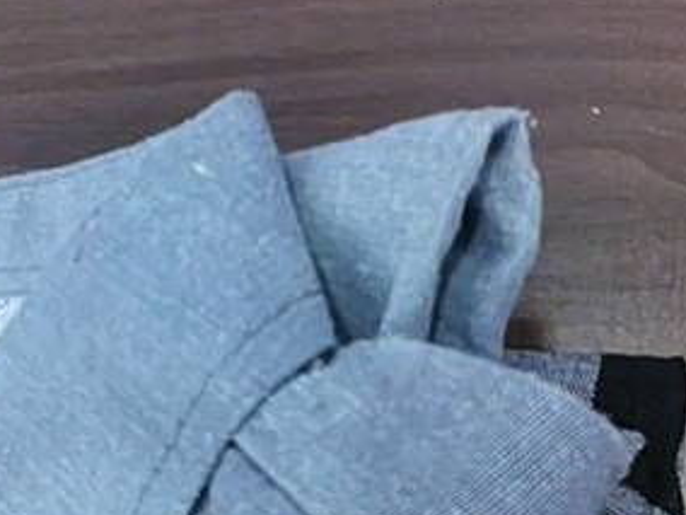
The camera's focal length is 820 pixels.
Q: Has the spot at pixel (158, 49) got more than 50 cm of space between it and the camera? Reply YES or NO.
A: NO.
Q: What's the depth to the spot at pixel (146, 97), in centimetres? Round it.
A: ~26 cm.
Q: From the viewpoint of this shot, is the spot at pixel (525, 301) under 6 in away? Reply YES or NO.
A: NO.
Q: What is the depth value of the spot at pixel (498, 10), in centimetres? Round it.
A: ~23 cm.
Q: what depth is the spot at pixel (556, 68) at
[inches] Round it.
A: ~9 in.
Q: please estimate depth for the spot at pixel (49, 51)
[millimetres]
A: ~283 mm.
